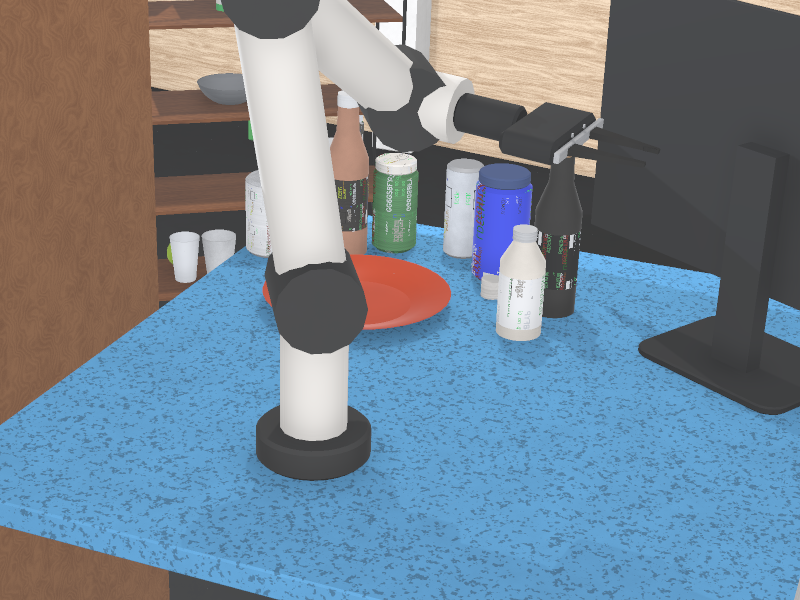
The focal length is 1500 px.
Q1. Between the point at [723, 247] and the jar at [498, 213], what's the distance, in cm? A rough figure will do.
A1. 32

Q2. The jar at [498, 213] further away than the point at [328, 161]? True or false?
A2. true

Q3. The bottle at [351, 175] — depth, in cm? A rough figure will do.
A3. 206

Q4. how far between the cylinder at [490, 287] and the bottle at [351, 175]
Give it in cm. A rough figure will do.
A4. 25

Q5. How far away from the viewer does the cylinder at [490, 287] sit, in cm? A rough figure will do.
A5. 198

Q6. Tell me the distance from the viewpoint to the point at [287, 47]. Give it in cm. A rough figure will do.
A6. 138

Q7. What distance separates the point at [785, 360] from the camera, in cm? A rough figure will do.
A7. 183

